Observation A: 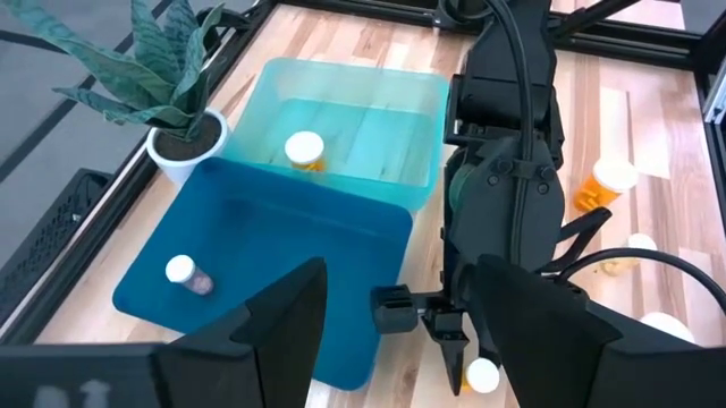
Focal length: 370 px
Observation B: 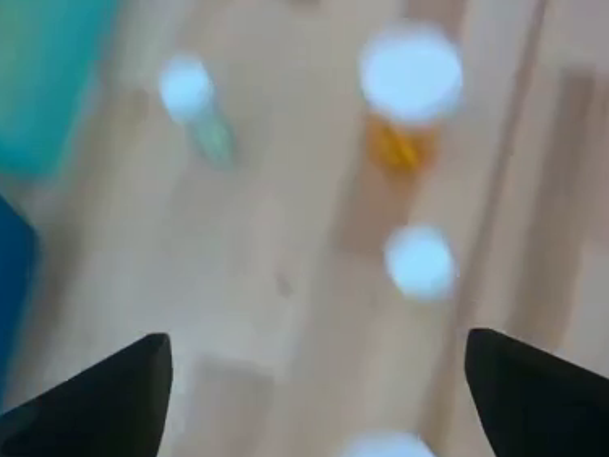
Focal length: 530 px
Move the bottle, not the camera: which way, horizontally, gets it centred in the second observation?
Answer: right
